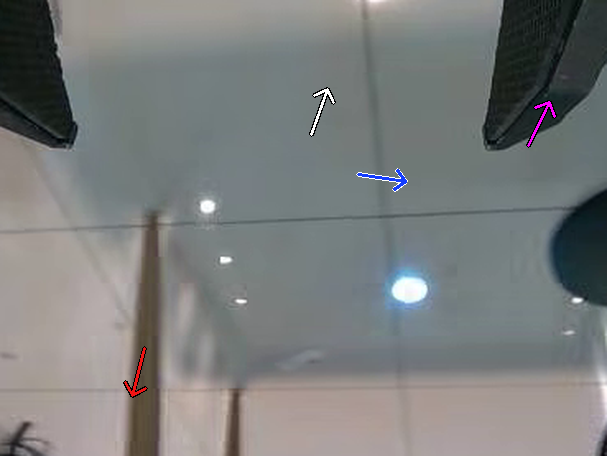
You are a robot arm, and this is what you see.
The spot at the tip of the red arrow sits 94.8 centimetres from the camera.
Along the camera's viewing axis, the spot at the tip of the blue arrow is 104.0 centimetres out.
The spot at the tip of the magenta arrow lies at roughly 8.9 centimetres from the camera.
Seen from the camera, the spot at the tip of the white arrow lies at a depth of 91.9 centimetres.
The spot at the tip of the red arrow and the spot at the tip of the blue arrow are 50.9 centimetres apart.
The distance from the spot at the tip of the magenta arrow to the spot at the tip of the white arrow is 84.8 centimetres.
